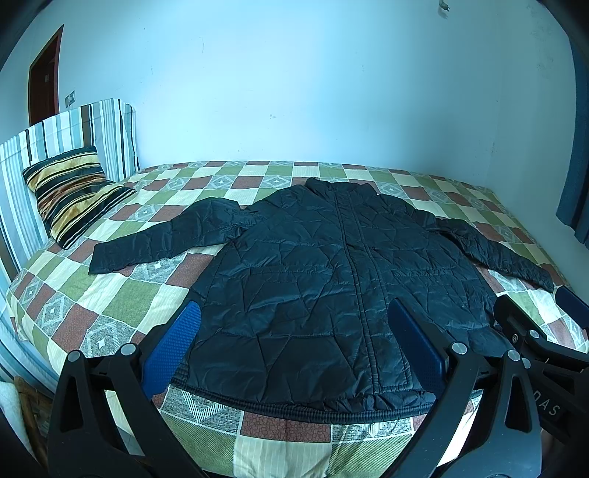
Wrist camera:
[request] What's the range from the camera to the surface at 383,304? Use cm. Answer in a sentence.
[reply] The estimated depth of the surface at 383,304 from the camera is 31 cm.
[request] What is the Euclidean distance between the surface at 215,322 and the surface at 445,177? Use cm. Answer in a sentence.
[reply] A string stretched from the surface at 215,322 to the surface at 445,177 would measure 110 cm.
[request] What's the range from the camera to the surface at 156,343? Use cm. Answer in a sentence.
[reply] In this image, the depth of the surface at 156,343 is roughly 7 cm.
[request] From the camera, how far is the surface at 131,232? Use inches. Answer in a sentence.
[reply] The distance between the lens and the surface at 131,232 is 20 in.
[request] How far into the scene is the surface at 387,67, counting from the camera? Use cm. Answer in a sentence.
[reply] The z-distance from the camera to the surface at 387,67 is 67 cm.
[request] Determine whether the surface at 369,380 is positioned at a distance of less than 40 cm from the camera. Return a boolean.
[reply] True
